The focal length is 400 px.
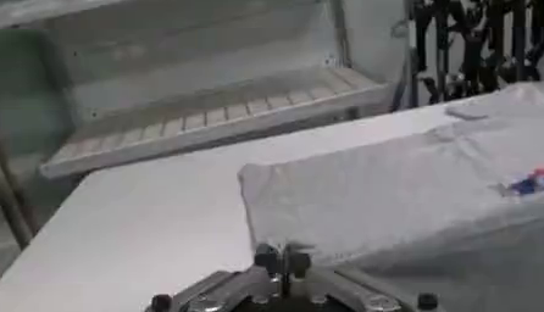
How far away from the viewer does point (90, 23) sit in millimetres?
1211

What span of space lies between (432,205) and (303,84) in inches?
33.32

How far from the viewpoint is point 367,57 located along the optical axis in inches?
54.46

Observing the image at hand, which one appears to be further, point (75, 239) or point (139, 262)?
point (75, 239)

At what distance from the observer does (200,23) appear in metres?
1.269

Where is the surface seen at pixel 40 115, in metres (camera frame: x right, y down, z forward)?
(-0.635, -0.112, 1.079)

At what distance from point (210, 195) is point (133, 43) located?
902 mm

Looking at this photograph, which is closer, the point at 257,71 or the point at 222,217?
the point at 222,217

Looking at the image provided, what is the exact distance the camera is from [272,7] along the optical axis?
129.4 centimetres

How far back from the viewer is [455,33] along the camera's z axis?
44.85 inches

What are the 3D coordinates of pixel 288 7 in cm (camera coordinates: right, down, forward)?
(5.2, -47.7, 130.4)

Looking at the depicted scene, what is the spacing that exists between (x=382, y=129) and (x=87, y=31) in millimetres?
1003

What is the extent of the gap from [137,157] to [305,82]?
1.811ft

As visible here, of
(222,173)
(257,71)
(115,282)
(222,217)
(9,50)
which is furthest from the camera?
(257,71)

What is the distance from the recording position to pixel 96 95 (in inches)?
50.39

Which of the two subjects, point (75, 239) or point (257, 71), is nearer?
point (75, 239)

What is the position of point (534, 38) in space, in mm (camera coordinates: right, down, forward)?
(878, -393, 1374)

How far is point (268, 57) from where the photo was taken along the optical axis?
1344 mm

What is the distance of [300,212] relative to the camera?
0.449 metres

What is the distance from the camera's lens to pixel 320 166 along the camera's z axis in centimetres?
54.9

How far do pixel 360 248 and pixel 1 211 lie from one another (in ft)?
3.012

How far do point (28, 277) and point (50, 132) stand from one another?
79.8cm

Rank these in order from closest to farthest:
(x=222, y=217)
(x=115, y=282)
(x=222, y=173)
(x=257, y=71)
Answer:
(x=115, y=282) → (x=222, y=217) → (x=222, y=173) → (x=257, y=71)
